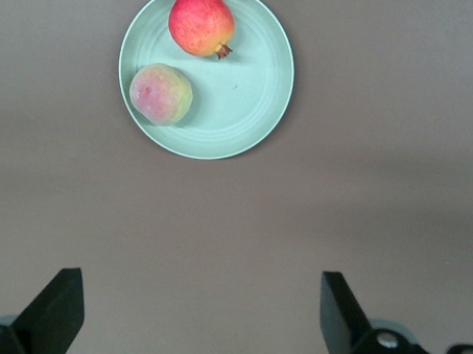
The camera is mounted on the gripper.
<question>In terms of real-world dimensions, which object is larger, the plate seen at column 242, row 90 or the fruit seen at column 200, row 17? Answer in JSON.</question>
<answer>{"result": "plate"}</answer>
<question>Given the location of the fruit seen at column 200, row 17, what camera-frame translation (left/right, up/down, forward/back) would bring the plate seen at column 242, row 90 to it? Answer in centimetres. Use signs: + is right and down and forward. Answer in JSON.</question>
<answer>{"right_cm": -4.9, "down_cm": -7.4, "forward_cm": -8.3}</answer>
